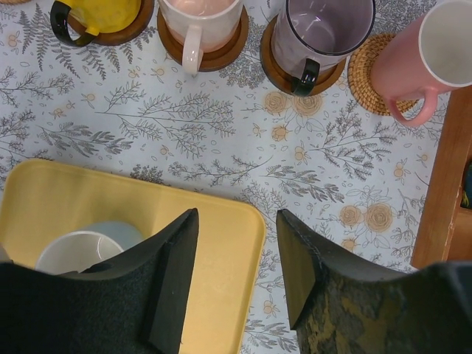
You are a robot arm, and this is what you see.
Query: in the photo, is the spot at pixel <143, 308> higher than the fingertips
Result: no
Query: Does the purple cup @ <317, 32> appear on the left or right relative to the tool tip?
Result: right
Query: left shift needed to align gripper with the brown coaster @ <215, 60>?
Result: yes
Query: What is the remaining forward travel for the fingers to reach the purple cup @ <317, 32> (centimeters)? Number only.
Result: 28.3
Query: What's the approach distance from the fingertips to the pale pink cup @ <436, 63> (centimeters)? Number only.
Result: 23.4
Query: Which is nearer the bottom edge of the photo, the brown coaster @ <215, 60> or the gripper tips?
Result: the gripper tips
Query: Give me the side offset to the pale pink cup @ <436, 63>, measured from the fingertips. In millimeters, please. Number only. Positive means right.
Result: 228
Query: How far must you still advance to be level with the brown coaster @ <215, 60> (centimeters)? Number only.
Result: 24.9
